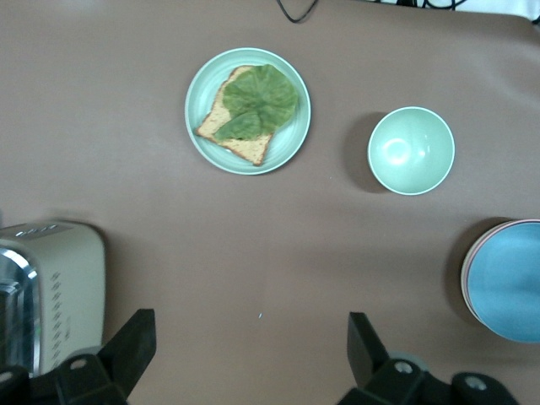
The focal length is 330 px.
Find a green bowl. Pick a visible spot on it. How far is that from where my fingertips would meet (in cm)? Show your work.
Where the fingertips would meet: pixel (252, 329), depth: about 16.4 cm
Green bowl: pixel (411, 149), depth: about 53.9 cm
Ahead = object depth - fingertip depth = 53.9 - 16.4 = 37.5 cm
Right of the fingertips: about 24.0 cm
Down from the fingertips: about -15.6 cm
Distance = sqrt(ahead^2 + right^2 + down^2) = sqrt(37.5^2 + 24.0^2 + (-15.6)^2) = 47.2 cm
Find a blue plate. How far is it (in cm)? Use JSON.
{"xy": [503, 273], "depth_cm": 55.1}
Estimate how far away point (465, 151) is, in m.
0.554
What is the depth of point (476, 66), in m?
0.543
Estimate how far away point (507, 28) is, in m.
0.539
